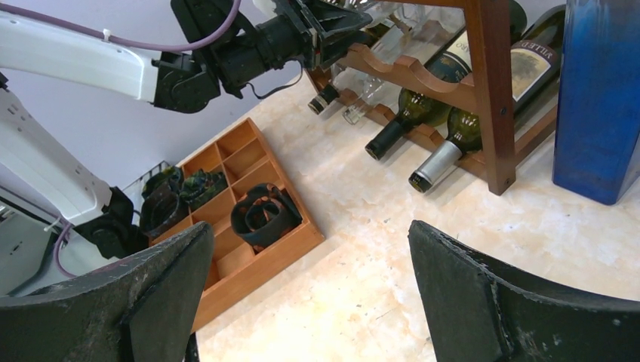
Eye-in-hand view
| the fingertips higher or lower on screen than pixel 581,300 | higher |
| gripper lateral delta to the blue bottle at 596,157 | right: 257 mm |
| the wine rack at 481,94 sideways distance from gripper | right: 147 mm |
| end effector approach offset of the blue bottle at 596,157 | 126 mm |
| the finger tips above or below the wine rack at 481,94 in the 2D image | below |
